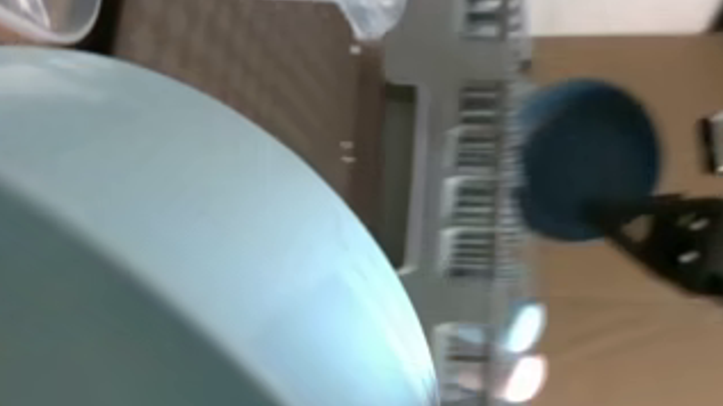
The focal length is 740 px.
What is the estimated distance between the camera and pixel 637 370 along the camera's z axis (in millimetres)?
1045

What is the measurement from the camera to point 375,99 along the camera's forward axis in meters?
0.572

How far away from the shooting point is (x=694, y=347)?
3.375ft

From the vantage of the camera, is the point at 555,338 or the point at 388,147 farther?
the point at 555,338

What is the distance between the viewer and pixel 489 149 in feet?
1.847

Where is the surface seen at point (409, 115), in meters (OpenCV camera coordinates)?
(0.039, -0.069, 0.579)

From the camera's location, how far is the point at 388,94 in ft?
1.922

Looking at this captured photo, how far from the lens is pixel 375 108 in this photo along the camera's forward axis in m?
0.572

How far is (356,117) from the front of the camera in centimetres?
53.3

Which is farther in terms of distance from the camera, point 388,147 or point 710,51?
point 710,51

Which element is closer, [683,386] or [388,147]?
[388,147]

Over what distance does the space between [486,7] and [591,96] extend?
1.024ft

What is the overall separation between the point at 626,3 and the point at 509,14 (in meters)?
0.501

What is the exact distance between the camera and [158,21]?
0.275 m

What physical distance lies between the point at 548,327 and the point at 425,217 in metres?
0.600

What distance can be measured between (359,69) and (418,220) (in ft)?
0.395

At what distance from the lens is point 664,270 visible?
18.11 inches

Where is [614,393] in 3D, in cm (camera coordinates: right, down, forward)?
(36.7, 27.6, 104.8)

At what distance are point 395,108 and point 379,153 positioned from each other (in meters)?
0.039

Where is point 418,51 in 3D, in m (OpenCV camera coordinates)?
(0.047, -0.121, 0.589)

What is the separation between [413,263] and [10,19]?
0.386 meters
